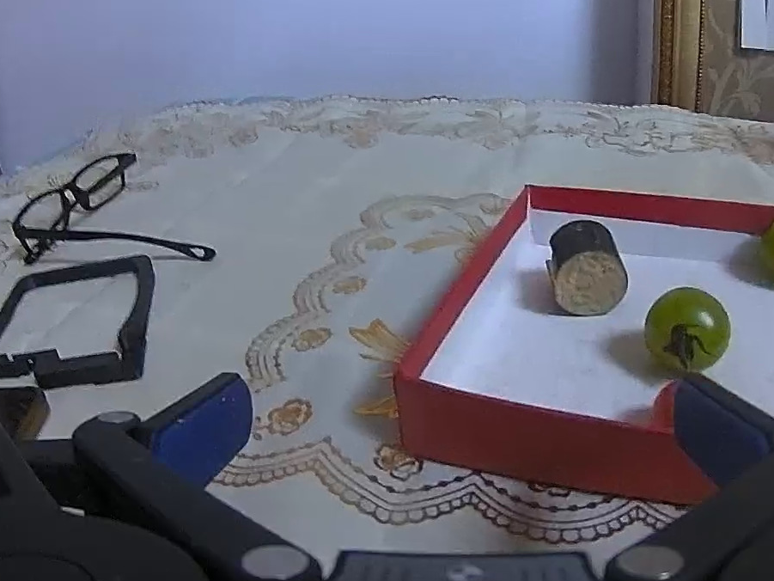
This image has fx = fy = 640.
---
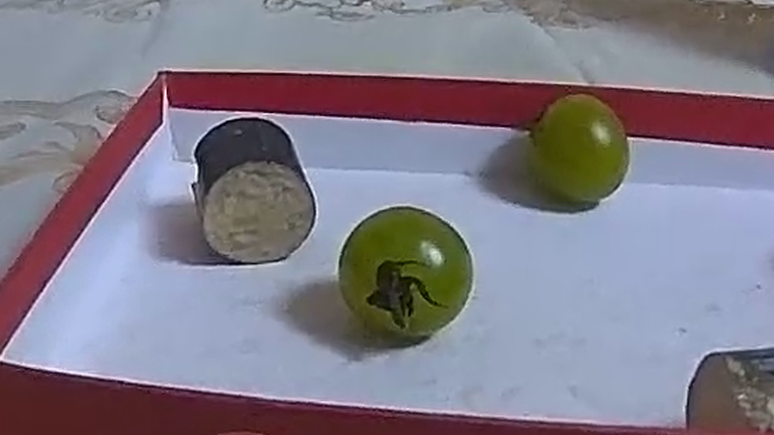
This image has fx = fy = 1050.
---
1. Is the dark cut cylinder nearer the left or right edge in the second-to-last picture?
right
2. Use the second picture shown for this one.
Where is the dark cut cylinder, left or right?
left
